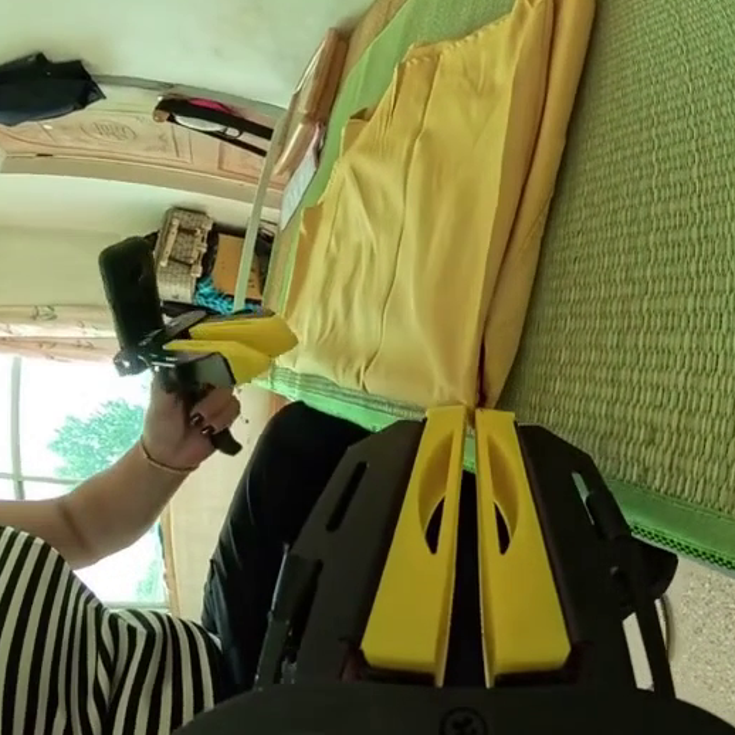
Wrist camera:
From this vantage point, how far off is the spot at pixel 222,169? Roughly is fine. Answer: 181 centimeters
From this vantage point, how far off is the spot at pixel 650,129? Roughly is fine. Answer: 13 centimeters
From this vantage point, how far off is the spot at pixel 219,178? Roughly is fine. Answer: 192 centimeters
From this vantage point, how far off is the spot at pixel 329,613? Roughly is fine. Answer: 6 centimeters
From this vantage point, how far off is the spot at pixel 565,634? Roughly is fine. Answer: 5 centimeters
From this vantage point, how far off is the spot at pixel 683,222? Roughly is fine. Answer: 11 centimeters
